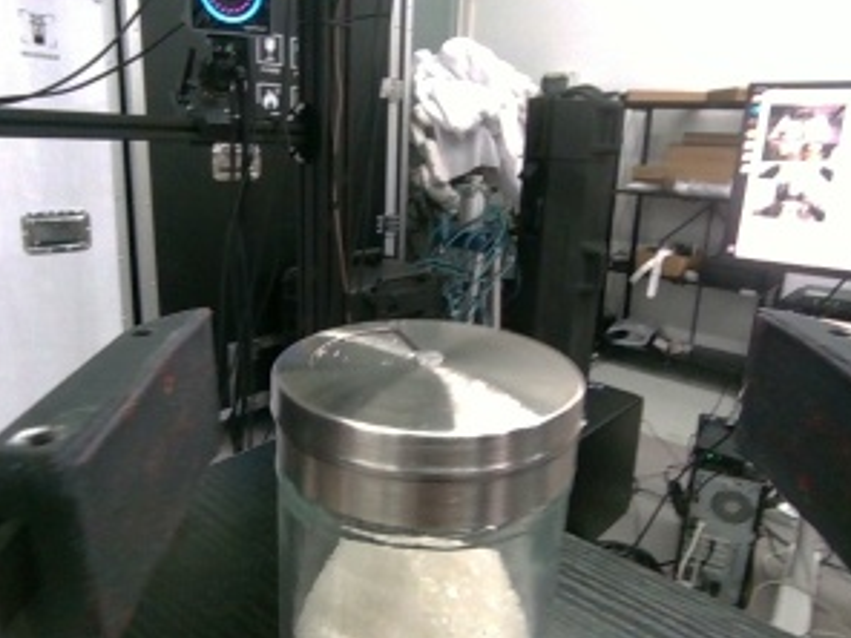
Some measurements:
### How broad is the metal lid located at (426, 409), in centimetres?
4.4 centimetres

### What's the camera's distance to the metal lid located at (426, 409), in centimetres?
8.7 centimetres

